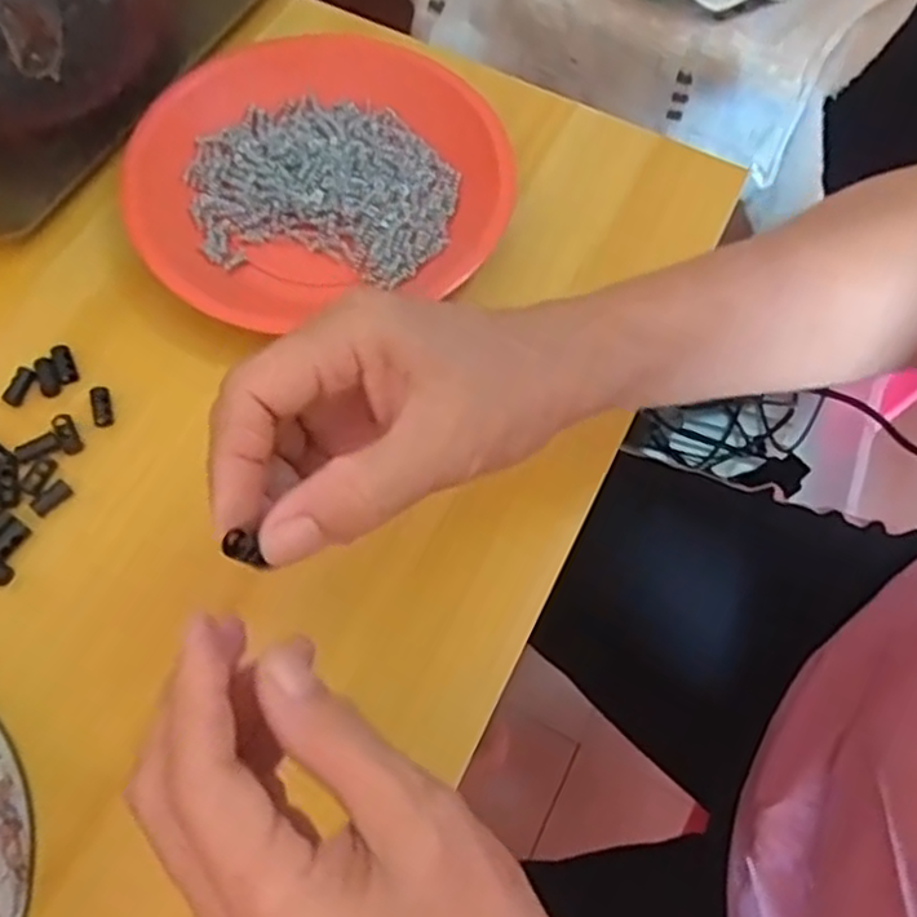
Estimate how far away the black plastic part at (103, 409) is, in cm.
39.1
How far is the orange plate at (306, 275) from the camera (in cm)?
43.7
